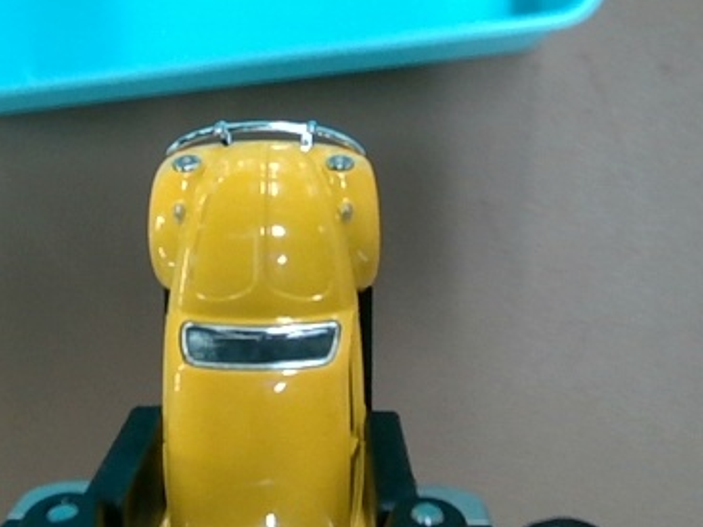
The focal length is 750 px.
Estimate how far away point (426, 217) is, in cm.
33.0
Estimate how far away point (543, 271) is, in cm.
32.0
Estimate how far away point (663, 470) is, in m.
0.31
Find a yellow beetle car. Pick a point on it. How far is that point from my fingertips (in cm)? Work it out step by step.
Where the fingertips would meet: at (263, 452), depth ≈ 16.4 cm
Yellow beetle car: at (263, 229), depth ≈ 13.5 cm
Forward = object depth - fingertip depth = 13.5 - 16.4 = -2.9 cm
Right of the fingertips ≈ 0.2 cm
Down from the fingertips ≈ -5.2 cm
Total distance = √(forward² + right² + down²) = √((-2.9)² + 0.2² + (-5.2)²) = 6.0 cm
